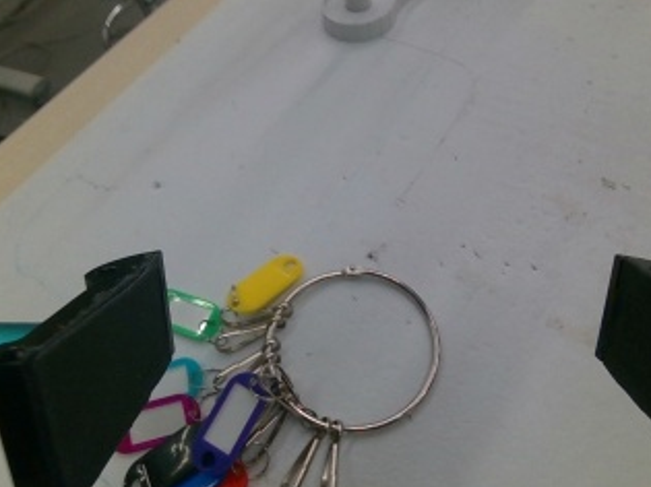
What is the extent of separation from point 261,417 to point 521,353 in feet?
0.44

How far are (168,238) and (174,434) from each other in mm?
118

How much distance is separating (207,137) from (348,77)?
0.11 meters

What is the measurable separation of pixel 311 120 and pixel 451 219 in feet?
0.40

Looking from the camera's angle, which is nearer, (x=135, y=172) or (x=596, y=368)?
(x=596, y=368)

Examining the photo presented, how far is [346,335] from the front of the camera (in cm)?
23.8

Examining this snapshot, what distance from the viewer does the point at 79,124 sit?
0.35 m

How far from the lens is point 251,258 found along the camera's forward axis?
0.879 ft

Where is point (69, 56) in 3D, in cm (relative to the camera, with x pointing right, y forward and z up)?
(-77.4, 137.4, 56.6)

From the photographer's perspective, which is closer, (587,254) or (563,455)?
(563,455)

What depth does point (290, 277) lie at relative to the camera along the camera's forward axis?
9.93 inches

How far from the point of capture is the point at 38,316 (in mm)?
269

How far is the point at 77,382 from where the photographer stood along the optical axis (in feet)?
0.20

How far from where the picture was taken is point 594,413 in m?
0.20

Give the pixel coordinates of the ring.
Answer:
(362, 349)

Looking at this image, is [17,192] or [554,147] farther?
[17,192]

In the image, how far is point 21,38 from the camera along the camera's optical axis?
4.751ft

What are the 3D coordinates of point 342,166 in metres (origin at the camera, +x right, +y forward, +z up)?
(0.011, 0.292, 0.050)
